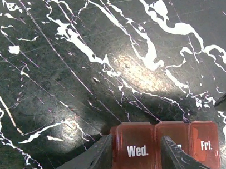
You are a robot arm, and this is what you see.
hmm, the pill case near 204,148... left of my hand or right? right
